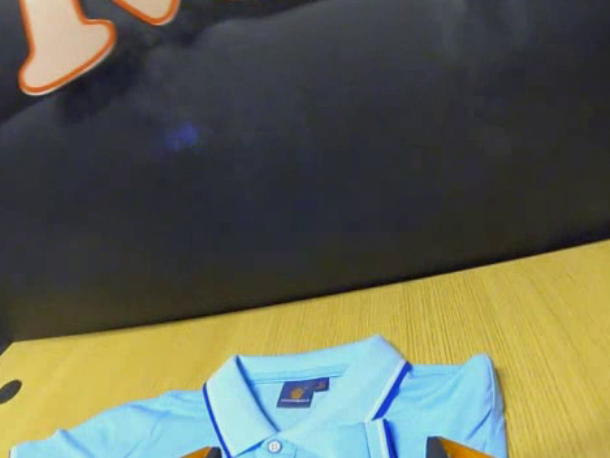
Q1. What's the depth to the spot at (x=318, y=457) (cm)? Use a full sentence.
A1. The distance between the lens and the spot at (x=318, y=457) is 23.0 centimetres.

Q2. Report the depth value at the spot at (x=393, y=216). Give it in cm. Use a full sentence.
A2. The distance from the camera to the spot at (x=393, y=216) is 37.8 centimetres.

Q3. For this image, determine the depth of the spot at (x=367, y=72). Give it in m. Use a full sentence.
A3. The estimated depth of the spot at (x=367, y=72) from the camera is 0.322 metres.

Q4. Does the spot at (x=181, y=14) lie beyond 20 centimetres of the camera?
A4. yes

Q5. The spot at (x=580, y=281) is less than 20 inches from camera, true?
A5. yes

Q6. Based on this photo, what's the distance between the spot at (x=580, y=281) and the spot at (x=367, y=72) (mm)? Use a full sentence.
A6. The vector from the spot at (x=580, y=281) to the spot at (x=367, y=72) has a length of 281 millimetres.

